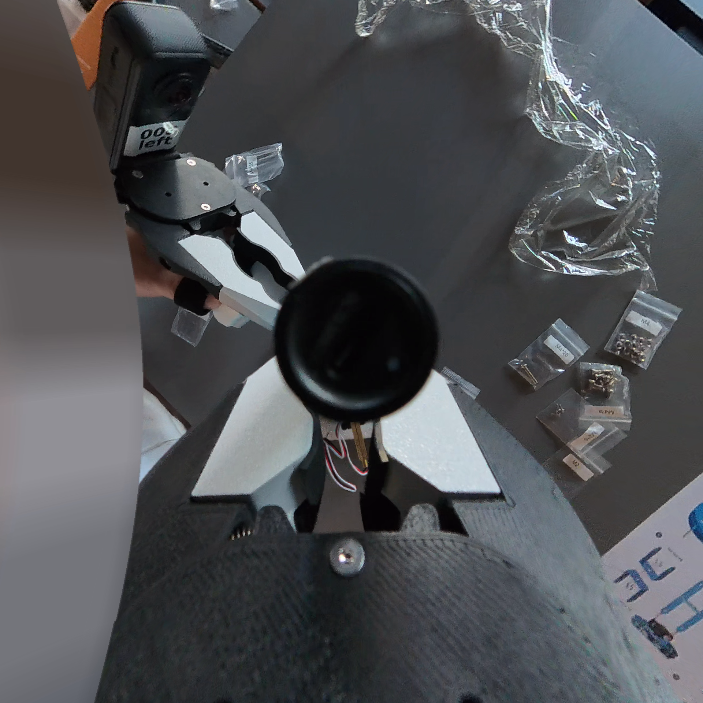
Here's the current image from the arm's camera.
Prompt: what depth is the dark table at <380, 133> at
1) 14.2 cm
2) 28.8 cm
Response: 2

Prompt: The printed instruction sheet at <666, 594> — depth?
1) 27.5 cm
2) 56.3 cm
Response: 1

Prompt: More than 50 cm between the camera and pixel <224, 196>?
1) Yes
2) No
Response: 2

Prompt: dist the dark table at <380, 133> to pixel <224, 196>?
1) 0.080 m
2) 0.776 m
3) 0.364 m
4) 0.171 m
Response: 4

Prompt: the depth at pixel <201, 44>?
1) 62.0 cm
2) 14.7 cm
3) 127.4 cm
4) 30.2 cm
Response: 2

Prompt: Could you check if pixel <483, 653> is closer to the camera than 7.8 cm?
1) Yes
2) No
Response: 1

